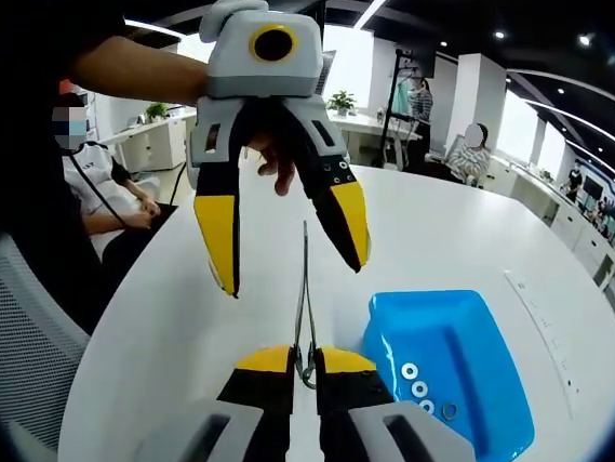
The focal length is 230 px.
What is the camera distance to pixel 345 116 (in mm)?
2595

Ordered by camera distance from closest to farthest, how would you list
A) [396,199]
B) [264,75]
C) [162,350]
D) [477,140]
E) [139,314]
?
[264,75] → [162,350] → [139,314] → [396,199] → [477,140]

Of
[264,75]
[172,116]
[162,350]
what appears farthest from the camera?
[172,116]

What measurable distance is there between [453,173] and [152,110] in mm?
3975

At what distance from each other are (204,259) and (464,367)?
0.32m

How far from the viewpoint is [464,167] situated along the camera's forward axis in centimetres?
167.5

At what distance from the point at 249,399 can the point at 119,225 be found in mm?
814

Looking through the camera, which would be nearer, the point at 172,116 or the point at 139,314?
the point at 139,314

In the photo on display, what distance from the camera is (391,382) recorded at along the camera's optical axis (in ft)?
0.37

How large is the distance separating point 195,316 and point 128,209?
72.6cm

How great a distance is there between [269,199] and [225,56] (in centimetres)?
31.4

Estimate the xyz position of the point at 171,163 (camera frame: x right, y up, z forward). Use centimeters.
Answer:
(-191.7, 97.7, 273.3)

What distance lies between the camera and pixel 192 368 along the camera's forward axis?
0.489ft

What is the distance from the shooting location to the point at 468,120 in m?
2.84

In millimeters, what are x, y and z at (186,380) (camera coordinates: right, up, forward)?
(-100, -121, 139)

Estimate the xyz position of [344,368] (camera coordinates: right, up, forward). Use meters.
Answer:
(0.015, -0.057, 0.082)

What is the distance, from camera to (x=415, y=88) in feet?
4.74

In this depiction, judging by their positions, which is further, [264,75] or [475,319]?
[475,319]

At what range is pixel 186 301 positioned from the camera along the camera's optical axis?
208 mm

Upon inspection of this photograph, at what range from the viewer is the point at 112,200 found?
609 millimetres

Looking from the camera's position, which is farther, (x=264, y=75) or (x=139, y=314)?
(x=139, y=314)

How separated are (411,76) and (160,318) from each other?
6.537 feet

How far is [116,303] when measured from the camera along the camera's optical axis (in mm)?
185
